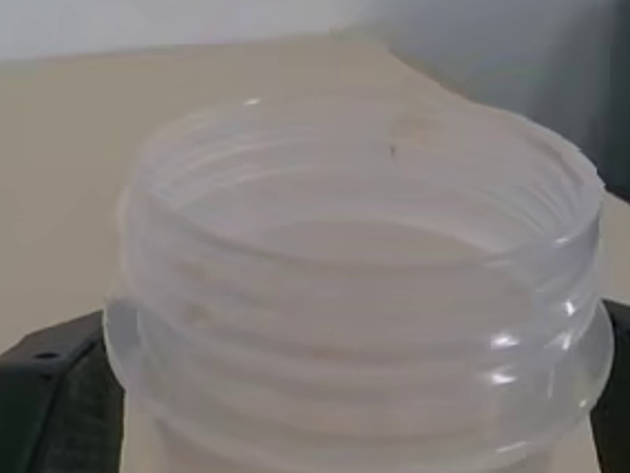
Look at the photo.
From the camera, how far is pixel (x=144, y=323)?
About 0.080 metres.
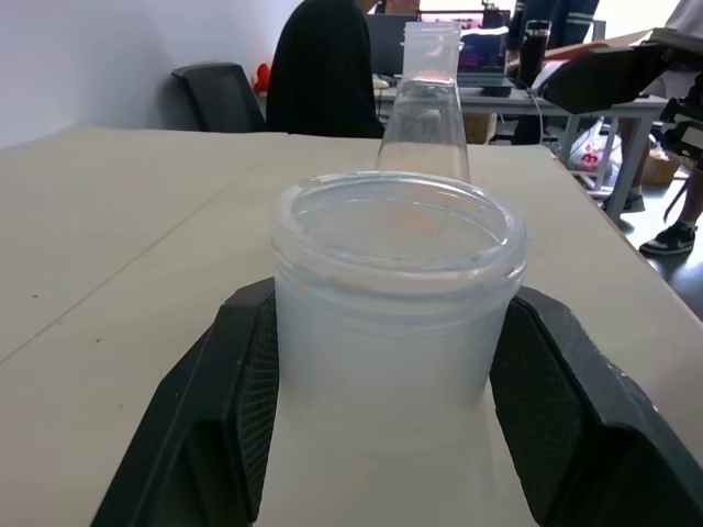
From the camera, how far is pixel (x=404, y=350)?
About 0.072 metres.
